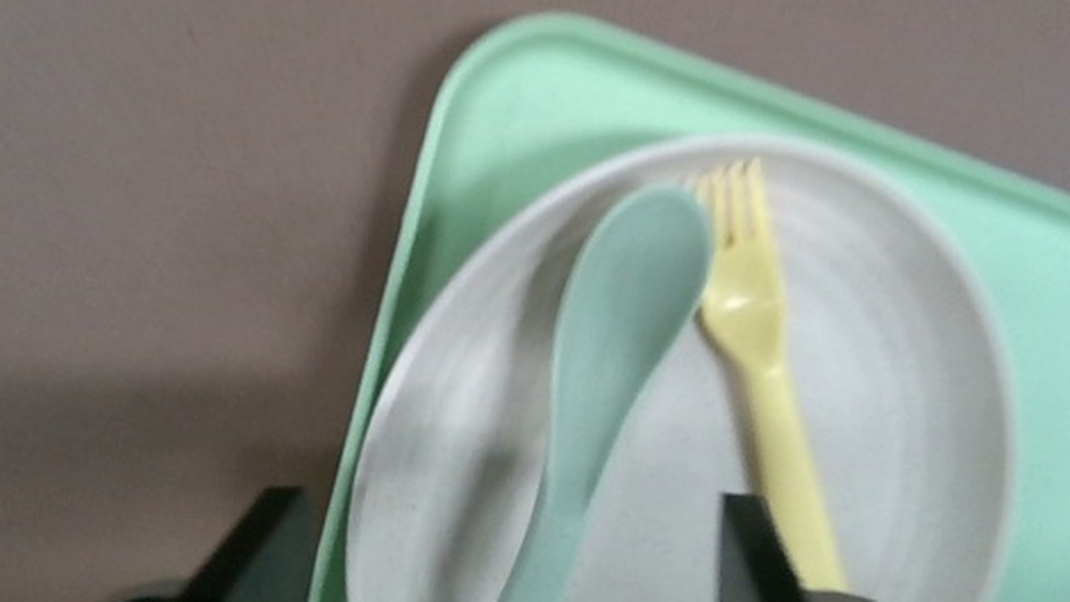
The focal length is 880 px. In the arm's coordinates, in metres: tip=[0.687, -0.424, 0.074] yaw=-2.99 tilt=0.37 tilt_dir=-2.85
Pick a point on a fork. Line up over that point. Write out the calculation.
Fork: at (766, 375)
Going straight down, the gripper lands at: (437, 462)
Gap right in the image ≈ 0.094 m
Gap up in the image ≈ 0.014 m
Image right, in the arm's axes = (cos(yaw), sin(yaw)) = (cos(-2.99), sin(-2.99)) = (-0.989, -0.151)
Image up, in the arm's axes = (-sin(yaw), cos(yaw)) = (0.151, -0.989)
Move = gap right × image right + gap up × image up = 0.094 × (-0.989, -0.151) + 0.014 × (0.151, -0.989) = (-0.091, -0.028) m
Goal = tip + move = (0.687, -0.424) + (-0.091, -0.028) = (0.596, -0.452) m
Distance to move = √((-0.091)² + (-0.028)²) = 0.095 m
Lined up to begin with (within 0.02 m)? 0.095 ≥ 0.02, so no
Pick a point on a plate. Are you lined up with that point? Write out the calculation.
Plate: at (903, 421)
Going straight down, the gripper lands at: (437, 462)
Gap right in the image ≈ 0.147 m
Gap up in the image ≈ -0.005 m, after correcting for the viewing angle (in raw pixels, the point is above the landing spot)
Image right, in the arm's axes = (cos(yaw), sin(yaw)) = (cos(-2.99), sin(-2.99)) = (-0.989, -0.151)
Image up, in the arm's axes = (-sin(yaw), cos(yaw)) = (0.151, -0.989)
Move = gap right × image right + gap up × image up = 0.147 × (-0.989, -0.151) + (-0.005) × (0.151, -0.989) = (-0.146, -0.017) m
Goal = tip + move = (0.687, -0.424) + (-0.146, -0.017) = (0.541, -0.441) m
Distance to move = √((-0.146)² + (-0.017)²) = 0.147 m
Lined up (within 0.02 m)? 0.147 ≥ 0.02, so no
